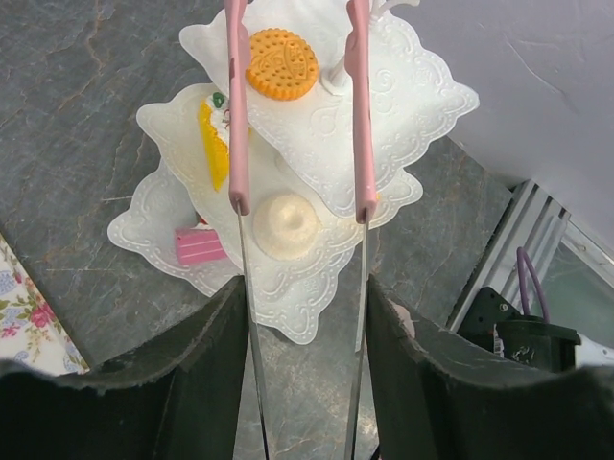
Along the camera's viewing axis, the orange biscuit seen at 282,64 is 250 millimetres out.
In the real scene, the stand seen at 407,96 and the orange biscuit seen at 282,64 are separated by 89 millimetres, point to point.
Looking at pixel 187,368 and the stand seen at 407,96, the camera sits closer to pixel 187,368.
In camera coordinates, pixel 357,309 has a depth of 502 millimetres.
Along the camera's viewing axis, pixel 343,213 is 237 millimetres out.
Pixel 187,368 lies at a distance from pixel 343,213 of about 174 millimetres.
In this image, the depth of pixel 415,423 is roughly 69 millimetres.
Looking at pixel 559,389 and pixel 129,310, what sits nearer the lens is pixel 559,389.
